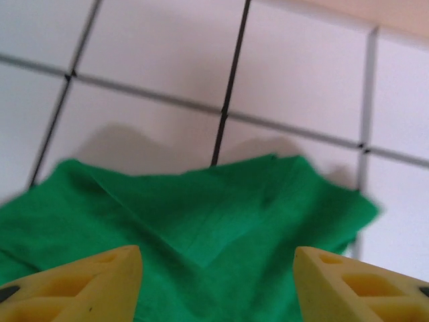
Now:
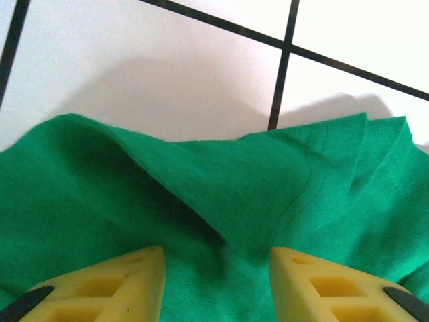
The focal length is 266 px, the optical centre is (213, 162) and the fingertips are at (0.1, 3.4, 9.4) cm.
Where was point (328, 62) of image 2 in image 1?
[254, 120]
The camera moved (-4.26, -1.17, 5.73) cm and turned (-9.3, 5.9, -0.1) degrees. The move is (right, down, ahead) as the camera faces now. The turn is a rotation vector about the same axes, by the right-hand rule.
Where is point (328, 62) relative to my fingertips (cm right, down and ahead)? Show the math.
Match in image 1: (254, 120)
Lens distortion: small
Corrected for the turn = (254, 120) rotated by (9.3, -5.9, 0.1) degrees = (227, 75)
Parallax in x = 227 - 328 = -101 px
Pixels from centre = 227 - 213 = 14 px
Depth = (focal length * move right - pixels from centre * move ahead) / parallax = (266 * (-4.26) - 14 * 5.73) / (-101) = (-1133.16 - 80.22) / (-101) = -1213.38 / (-101) = 12.0 cm
Right of the camera = (x - centre x) * depth / focal length = (328 - 213) * 12.0 / 266 = 5.2 cm
Down from the camera = (y - centre y) * depth / focal length = (62 - 162) * 12.0 / 266 = -4.5 cm
Offset = (right, down, depth) - fingertips = (5.2, -4.5, 12.0) - (0.1, 3.4, 9.4) = (5.1, -7.9, 2.6) cm
If I closed now, would that point be between the fingertips? no
